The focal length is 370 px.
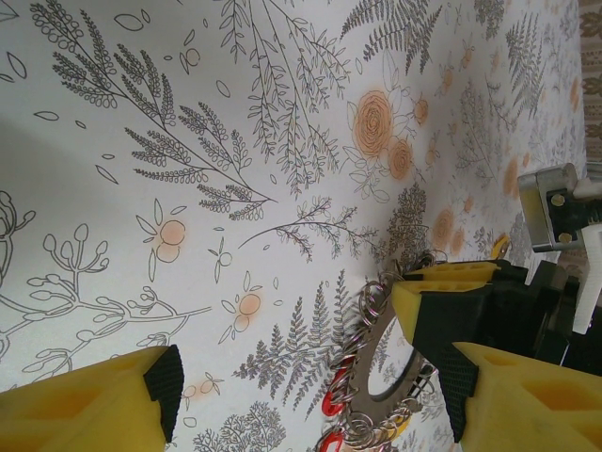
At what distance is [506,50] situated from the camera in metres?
0.35

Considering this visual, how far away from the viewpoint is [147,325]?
147 mm

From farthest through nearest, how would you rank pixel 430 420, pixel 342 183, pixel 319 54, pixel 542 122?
pixel 542 122 → pixel 430 420 → pixel 342 183 → pixel 319 54

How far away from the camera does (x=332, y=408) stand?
258 mm

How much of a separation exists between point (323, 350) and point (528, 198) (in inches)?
5.83

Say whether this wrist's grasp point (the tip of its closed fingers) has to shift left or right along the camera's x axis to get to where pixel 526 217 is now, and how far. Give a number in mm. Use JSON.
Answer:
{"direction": "right", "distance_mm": 110}

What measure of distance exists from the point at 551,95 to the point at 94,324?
0.58 m

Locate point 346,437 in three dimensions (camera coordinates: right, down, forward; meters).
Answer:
(0.033, 0.163, 0.282)

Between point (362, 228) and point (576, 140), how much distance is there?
0.64 m

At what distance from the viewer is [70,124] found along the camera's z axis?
114 mm

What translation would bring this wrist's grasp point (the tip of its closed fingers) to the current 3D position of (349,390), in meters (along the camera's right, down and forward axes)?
(0.031, 0.086, 0.175)

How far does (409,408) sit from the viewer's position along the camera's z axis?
350mm

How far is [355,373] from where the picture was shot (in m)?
0.27

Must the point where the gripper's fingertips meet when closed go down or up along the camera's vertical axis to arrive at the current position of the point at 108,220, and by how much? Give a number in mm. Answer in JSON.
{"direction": "up", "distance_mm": 36}

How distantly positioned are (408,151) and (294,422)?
19.7 centimetres

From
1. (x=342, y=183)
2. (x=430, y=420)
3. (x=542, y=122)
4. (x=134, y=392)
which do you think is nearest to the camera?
(x=134, y=392)

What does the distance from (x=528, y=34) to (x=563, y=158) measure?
0.33 metres

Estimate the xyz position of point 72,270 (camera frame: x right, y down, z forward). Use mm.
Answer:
(-79, 15, 124)

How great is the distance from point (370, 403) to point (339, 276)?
13.4 cm

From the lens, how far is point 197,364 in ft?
0.55

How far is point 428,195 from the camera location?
295 mm

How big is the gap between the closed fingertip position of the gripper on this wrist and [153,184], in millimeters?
88

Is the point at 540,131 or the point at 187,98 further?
the point at 540,131

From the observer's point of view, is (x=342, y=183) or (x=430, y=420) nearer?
(x=342, y=183)

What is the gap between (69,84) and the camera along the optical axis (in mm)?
112

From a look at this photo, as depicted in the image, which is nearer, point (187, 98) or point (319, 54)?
point (187, 98)

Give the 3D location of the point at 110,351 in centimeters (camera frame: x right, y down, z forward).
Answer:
(-7.4, 4.8, 13.8)
